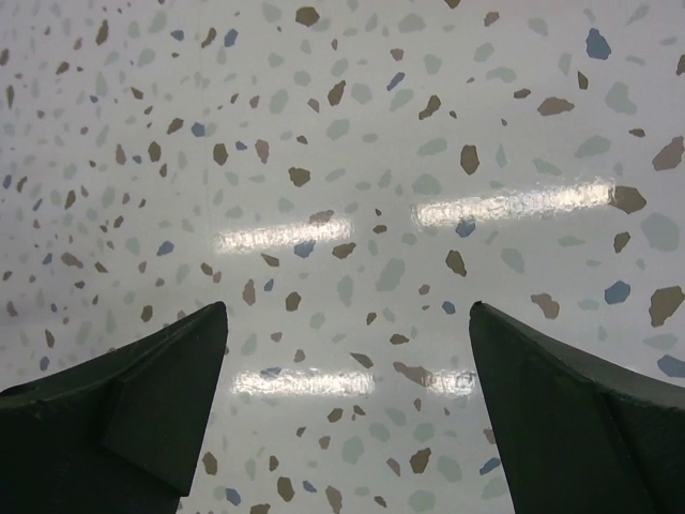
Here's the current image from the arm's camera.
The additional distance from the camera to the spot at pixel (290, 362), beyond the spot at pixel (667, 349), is 3.1 in.
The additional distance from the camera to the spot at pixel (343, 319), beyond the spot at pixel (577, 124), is 1.9 in.
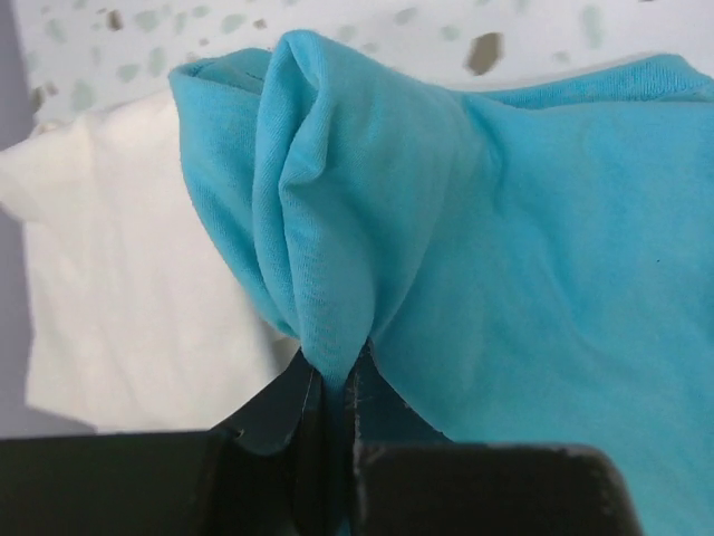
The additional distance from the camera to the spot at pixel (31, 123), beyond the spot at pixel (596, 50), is 6.5 in.
